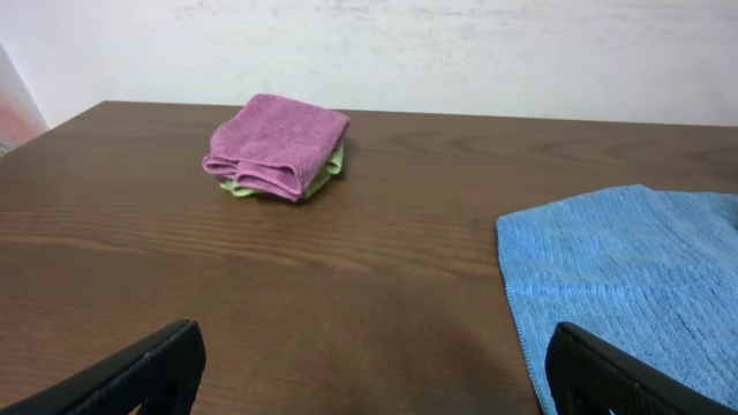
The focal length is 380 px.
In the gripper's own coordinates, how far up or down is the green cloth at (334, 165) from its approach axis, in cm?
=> down by 7.0
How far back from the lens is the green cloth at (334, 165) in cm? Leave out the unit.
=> 42.0
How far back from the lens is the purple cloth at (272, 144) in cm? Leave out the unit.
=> 39.8
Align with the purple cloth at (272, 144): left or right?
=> left
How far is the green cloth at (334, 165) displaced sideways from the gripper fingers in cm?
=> left by 4.2
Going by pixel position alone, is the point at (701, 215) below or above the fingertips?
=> above
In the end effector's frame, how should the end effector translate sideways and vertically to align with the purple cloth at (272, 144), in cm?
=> left by 10.6, down by 4.2
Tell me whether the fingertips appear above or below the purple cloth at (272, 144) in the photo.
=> below
